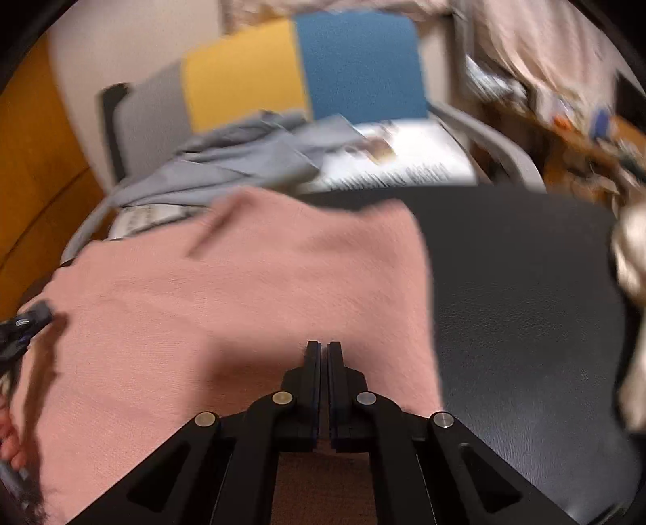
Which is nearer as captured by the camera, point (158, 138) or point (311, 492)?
point (311, 492)

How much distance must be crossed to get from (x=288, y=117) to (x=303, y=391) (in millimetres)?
710

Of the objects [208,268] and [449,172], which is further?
[449,172]

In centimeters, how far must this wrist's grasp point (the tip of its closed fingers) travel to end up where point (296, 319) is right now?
2.5

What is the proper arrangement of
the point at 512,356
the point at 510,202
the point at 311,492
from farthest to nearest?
the point at 510,202 > the point at 512,356 > the point at 311,492

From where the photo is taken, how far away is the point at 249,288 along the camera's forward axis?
157 mm

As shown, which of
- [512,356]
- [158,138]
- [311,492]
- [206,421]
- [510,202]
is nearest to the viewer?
[206,421]

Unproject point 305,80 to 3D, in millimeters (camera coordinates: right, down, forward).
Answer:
(-51, -591, 545)

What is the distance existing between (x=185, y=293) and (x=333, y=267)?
0.363ft

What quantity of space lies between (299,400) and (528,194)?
34.0cm

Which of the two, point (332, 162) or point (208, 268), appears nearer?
point (208, 268)

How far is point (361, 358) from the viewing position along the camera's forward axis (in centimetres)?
11.6

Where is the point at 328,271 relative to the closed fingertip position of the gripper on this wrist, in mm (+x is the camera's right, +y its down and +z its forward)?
(2, -44, 25)

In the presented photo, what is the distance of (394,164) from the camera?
0.476 meters

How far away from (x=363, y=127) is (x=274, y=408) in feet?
2.212

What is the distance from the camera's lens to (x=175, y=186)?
21.12 inches

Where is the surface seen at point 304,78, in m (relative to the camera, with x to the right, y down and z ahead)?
(-0.055, -0.599, 0.540)

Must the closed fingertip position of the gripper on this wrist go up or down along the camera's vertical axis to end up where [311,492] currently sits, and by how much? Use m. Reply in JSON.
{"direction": "down", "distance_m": 0.057}

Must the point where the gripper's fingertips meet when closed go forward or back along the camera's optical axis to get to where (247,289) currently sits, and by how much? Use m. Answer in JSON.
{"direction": "forward", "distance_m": 0.028}

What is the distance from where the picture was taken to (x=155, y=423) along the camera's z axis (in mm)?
105

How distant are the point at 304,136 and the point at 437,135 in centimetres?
33.5

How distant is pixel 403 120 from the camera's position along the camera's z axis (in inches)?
24.14

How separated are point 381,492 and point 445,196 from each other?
0.262 metres

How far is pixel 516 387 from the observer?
0.342ft

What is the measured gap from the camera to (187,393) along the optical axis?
117mm

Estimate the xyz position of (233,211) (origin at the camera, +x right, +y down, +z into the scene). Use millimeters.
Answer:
(-80, -64, 206)

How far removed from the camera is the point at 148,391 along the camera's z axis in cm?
11.7
